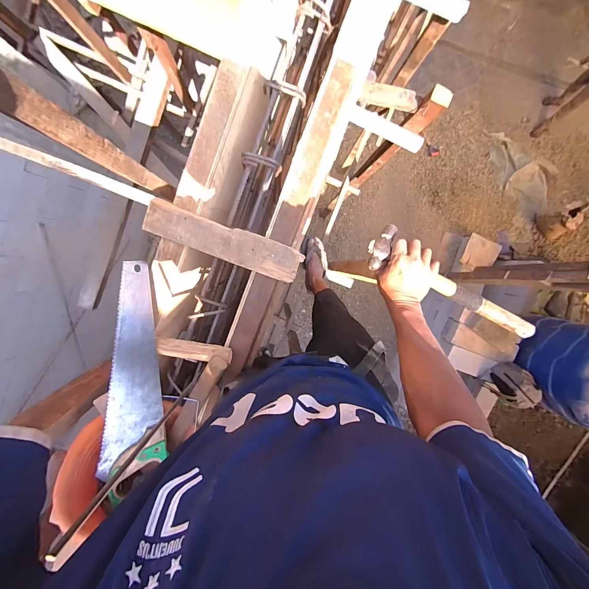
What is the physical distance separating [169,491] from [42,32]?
2.771 meters

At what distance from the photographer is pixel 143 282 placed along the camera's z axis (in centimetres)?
63.7

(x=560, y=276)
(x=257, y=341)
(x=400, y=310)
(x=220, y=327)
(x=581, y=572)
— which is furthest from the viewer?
(x=560, y=276)

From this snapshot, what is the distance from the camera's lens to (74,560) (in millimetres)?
175

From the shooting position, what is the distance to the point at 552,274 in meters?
1.748

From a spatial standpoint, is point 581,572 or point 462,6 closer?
point 581,572

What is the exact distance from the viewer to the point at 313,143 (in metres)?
0.637

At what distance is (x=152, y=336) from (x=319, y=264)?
2.492 ft

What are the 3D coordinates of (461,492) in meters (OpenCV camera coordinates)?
(0.119, 0.141, 0.208)

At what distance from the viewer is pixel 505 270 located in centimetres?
210.8

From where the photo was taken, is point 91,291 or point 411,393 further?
point 91,291

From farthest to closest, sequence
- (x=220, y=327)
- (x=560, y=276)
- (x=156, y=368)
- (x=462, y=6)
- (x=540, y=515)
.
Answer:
1. (x=560, y=276)
2. (x=462, y=6)
3. (x=220, y=327)
4. (x=156, y=368)
5. (x=540, y=515)

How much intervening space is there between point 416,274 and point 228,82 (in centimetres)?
56.2

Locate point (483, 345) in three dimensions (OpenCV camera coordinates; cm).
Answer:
(159.5, 42.7, 246.6)

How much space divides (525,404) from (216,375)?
258.3 centimetres

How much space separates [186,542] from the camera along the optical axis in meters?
0.181

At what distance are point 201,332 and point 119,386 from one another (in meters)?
0.299

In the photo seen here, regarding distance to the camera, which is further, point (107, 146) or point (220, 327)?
point (220, 327)

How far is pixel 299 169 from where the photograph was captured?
638mm

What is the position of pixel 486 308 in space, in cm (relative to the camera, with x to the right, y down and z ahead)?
(35.3, 2.6, 53.7)

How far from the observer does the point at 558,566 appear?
0.179m

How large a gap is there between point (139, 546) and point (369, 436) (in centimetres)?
18.1

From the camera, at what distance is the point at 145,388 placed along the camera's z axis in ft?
2.075
